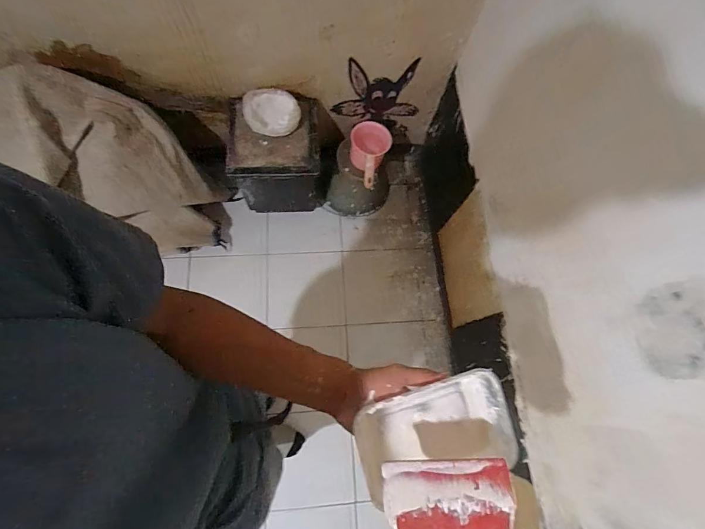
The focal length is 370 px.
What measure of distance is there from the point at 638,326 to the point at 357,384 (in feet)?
1.45

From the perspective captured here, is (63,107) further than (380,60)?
No

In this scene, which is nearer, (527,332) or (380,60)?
(527,332)

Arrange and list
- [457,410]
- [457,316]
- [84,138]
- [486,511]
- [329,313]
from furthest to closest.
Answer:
1. [329,313]
2. [457,316]
3. [84,138]
4. [457,410]
5. [486,511]

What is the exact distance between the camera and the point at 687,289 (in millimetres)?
472

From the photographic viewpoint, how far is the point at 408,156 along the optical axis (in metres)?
1.60

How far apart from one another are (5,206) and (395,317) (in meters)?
1.27

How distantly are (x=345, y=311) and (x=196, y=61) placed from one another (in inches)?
38.54

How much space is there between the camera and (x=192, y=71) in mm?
1153

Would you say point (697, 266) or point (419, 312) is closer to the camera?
point (697, 266)

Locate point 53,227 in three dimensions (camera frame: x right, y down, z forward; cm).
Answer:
(-23.8, -3.0, 29.7)

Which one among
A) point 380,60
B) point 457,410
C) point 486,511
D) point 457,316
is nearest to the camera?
point 486,511

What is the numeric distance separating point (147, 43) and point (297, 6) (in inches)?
19.58

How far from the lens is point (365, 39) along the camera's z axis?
3.522 ft

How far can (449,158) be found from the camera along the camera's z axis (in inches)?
61.05

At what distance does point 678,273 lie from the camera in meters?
0.48

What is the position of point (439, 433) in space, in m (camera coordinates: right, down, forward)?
(0.110, 0.213, 0.465)

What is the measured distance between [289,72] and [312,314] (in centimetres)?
85.5

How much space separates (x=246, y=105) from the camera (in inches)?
44.33

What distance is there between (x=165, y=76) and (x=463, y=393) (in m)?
1.28

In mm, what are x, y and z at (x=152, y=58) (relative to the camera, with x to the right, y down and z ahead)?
(-607, -626, 1123)

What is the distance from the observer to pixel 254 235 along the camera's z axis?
1461 millimetres

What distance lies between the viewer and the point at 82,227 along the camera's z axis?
30.7cm
